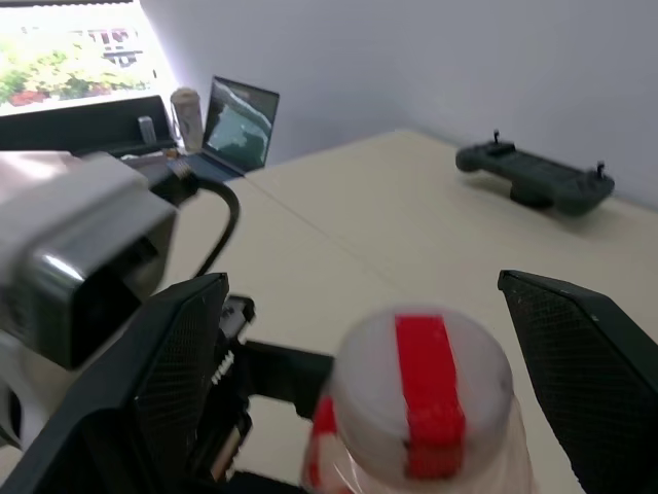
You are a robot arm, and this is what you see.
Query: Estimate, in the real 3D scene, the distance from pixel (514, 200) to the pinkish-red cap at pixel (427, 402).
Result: 572 mm
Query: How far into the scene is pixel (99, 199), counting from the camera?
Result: 105 mm
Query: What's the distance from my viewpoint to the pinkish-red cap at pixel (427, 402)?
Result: 82 mm
